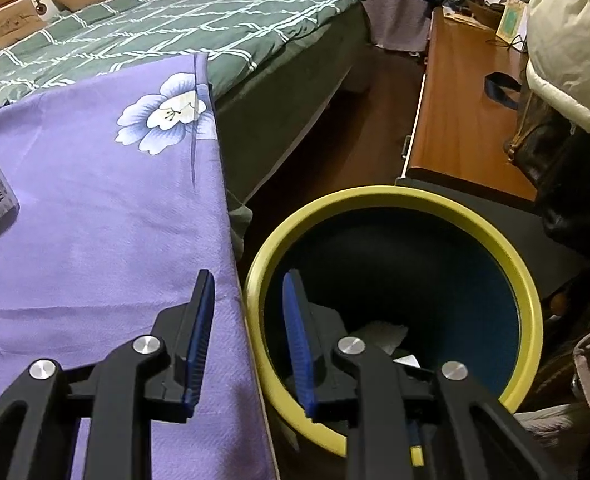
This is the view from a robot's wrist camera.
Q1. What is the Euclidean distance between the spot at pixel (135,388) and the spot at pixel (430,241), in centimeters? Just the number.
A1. 30

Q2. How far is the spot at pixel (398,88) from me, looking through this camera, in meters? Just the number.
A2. 2.05

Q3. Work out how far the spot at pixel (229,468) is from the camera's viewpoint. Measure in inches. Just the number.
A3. 5

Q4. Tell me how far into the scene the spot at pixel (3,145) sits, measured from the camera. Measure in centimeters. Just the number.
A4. 31

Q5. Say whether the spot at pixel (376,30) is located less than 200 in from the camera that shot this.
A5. Yep.

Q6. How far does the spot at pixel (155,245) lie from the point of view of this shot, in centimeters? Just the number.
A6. 20

